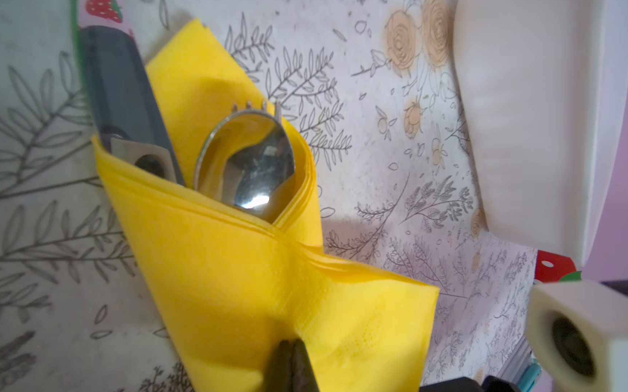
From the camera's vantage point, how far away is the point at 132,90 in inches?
2.44

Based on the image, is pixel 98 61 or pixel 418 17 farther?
pixel 418 17

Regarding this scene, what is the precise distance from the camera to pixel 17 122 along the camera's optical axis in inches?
2.01

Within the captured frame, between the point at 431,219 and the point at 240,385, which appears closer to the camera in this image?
the point at 240,385

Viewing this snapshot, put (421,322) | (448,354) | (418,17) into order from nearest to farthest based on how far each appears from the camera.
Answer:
(421,322) → (418,17) → (448,354)

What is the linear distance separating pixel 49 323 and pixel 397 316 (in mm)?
117

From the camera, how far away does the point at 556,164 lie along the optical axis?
0.169 meters

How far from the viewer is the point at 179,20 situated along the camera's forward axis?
0.073m

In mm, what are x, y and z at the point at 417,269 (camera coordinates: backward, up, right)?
(-177, -50, 73)

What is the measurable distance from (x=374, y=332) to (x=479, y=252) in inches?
8.21

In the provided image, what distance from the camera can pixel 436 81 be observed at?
169 millimetres

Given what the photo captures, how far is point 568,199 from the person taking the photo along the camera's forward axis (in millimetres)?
178

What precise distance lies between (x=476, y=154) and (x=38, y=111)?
0.802 ft

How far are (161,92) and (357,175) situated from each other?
9.1 cm

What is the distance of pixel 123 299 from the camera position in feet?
0.214

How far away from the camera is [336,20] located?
0.111 metres

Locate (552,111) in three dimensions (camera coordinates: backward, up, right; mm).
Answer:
(-153, 44, 132)

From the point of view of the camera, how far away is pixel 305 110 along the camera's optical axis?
10.4cm

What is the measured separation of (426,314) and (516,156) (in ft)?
0.444

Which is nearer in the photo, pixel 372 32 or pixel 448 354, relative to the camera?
pixel 372 32

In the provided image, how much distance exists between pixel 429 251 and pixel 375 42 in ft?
0.447

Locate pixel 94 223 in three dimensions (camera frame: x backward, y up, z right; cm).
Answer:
(-6.1, -0.7, -6.0)

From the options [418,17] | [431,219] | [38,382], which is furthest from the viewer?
[431,219]
